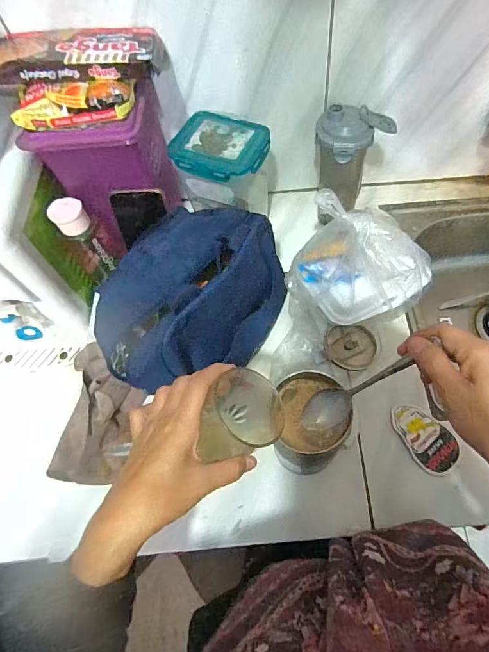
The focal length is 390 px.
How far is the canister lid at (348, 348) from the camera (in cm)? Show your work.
Edges: (325, 348), (377, 348)
Real span ~ 7.8 cm
Span in pixels = 377 - 325 = 52 px
Depth = focal length * real span / span in pixels = 390 * 7.8 / 52 = 58.5 cm
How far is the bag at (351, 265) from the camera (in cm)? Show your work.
Edges: (303, 245), (424, 291)
Real span ~ 18.6 cm
Span in pixels = sqrt((424 - 303)**2 + (291 - 245)**2) = 129 px
Depth = focal length * real span / span in pixels = 390 * 18.6 / 129 = 56.2 cm
